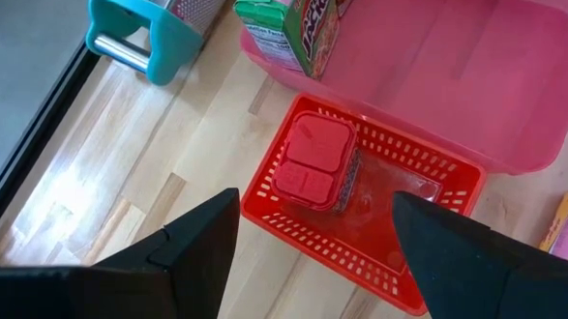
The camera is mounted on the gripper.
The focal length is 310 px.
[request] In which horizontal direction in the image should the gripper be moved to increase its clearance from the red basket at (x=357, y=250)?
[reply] Left.
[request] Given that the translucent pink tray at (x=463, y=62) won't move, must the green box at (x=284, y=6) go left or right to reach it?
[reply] Right.
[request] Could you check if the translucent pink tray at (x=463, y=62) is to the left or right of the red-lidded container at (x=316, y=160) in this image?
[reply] Right.
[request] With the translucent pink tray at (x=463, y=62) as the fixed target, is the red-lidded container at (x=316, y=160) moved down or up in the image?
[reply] Up.
